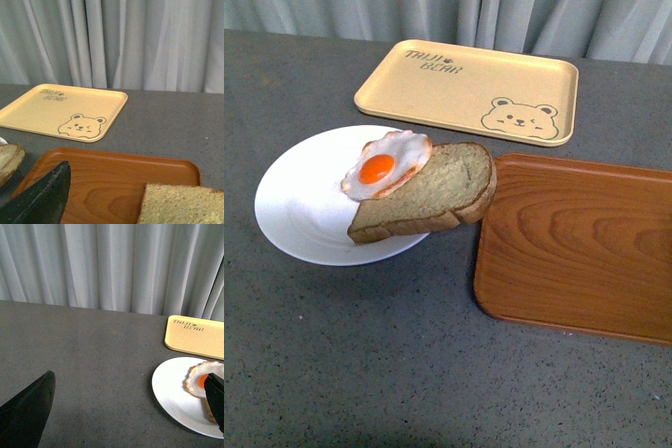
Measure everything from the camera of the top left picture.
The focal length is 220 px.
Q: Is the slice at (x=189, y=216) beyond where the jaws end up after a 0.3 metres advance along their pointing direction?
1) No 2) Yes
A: 1) No
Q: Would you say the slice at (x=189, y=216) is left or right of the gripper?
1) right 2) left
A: 1) right
